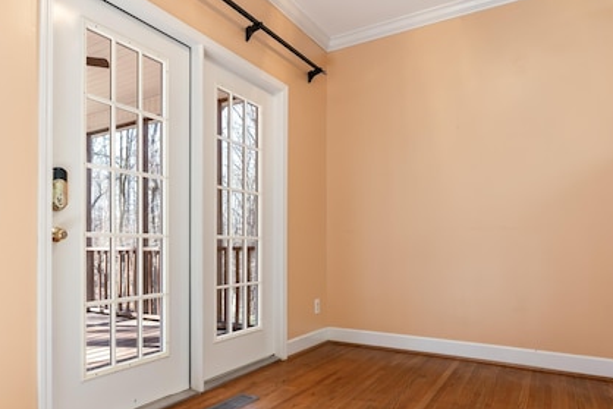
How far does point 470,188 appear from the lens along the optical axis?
11.8 ft

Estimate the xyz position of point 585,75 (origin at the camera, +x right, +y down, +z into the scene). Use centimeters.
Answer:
(185, -85, 330)

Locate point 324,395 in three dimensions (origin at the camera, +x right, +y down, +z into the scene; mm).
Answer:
(103, 1132, 2568)

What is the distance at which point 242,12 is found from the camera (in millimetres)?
2901

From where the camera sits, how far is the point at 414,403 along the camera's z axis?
8.13ft

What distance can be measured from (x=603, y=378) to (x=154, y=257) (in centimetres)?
297

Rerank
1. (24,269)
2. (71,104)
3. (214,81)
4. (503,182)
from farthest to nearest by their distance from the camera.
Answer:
1. (503,182)
2. (214,81)
3. (71,104)
4. (24,269)

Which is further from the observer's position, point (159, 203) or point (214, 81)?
point (214, 81)

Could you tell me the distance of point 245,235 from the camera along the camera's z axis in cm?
316

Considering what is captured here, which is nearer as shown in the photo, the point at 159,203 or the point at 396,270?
the point at 159,203

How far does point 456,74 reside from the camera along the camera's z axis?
12.1 feet

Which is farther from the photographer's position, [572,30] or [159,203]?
[572,30]

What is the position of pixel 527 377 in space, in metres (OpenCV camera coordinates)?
(1.45, 1.16, 3.04)

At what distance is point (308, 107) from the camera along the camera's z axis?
3.92 meters

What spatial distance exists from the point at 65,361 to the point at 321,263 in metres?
2.49

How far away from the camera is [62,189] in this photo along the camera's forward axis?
1.85 meters

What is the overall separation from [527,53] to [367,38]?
1249 millimetres

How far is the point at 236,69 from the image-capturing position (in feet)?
10.1

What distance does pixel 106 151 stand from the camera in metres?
2.12

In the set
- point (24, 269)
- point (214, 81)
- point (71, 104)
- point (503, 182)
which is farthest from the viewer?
point (503, 182)

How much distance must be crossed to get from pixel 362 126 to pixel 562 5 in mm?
1572

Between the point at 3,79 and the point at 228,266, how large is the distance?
172cm

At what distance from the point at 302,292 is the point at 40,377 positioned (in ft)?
7.52
